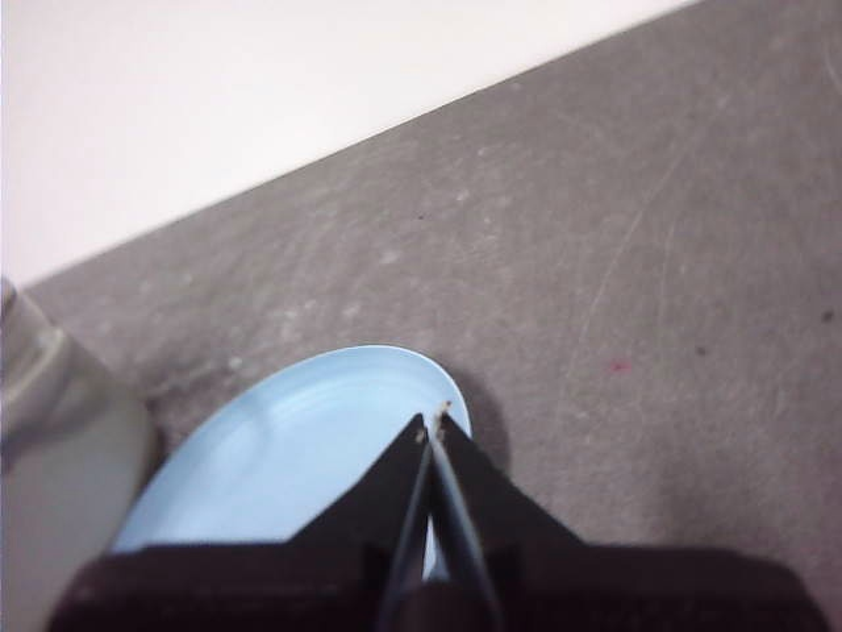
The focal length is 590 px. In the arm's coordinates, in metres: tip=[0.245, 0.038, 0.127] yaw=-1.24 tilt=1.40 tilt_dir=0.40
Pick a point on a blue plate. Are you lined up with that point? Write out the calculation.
Blue plate: at (291, 454)
Spot straight below the gripper: below the picture
Offset right in the picture ≈ -0.132 m
Offset up in the picture ≈ 0.144 m
Picture right, in the arm's axes = (cos(yaw), sin(yaw)) = (cos(-1.24), sin(-1.24)) = (0.325, -0.946)
Picture up, in the arm's axes = (-sin(yaw), cos(yaw)) = (0.946, 0.325)
Move = offset right * picture right + offset up * picture up = -0.132 * (0.325, -0.946) + 0.144 * (0.946, 0.325) = (0.093, 0.172) m
New position = tip + move = (0.245, 0.038) + (0.093, 0.172) = (0.338, 0.210) m
Distance to move = sqrt(0.093^2 + 0.172^2) = 0.196 m
Lined up (within 0.02 m)? 0.196 >= 0.02, so no
